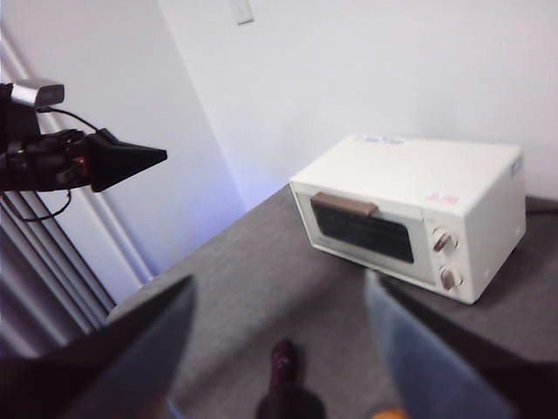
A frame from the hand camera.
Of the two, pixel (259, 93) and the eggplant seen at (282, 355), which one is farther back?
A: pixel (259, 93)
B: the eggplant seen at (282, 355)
A
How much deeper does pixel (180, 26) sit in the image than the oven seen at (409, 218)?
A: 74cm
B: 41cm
A
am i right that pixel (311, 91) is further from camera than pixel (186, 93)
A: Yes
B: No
B
